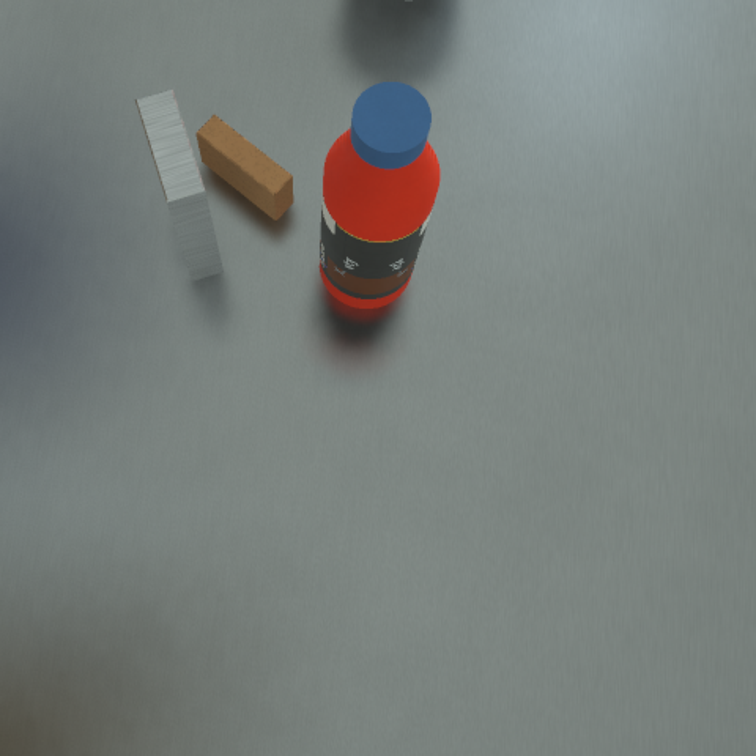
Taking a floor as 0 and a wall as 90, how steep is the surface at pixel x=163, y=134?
0 deg

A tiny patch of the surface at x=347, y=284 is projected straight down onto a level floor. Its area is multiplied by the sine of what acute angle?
0 deg

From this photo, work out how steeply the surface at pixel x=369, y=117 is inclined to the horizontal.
0 deg

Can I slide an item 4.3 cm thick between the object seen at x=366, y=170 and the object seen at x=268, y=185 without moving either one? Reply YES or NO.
NO

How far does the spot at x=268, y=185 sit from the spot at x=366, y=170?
11.5 cm

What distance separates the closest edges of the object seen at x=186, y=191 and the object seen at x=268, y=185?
1.3 cm

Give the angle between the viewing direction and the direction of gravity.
15 deg

